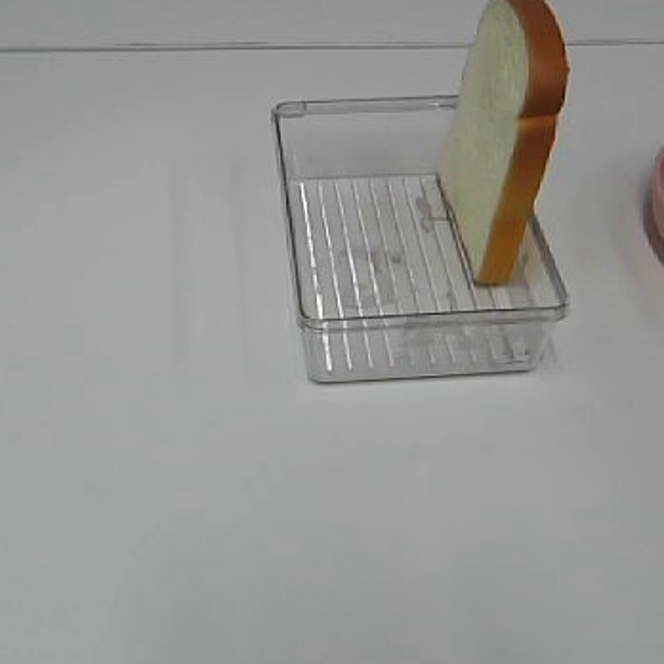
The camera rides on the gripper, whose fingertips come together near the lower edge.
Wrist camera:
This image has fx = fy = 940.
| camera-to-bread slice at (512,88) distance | 46cm |
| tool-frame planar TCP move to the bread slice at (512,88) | right: 10cm, up: 5cm |
